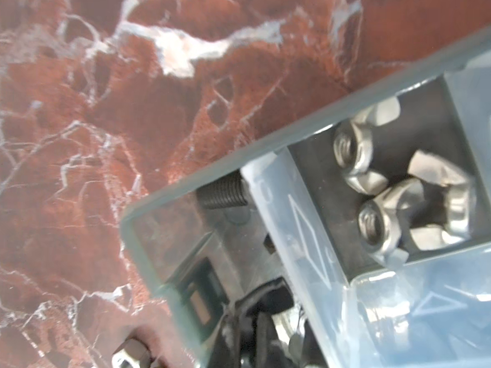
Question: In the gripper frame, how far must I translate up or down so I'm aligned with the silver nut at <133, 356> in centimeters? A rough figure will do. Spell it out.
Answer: Eleven centimetres down.

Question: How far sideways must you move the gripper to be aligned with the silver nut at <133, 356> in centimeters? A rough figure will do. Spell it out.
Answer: Seven centimetres to the left.

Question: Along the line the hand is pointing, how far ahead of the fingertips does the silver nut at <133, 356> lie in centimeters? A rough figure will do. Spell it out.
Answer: Six centimetres.

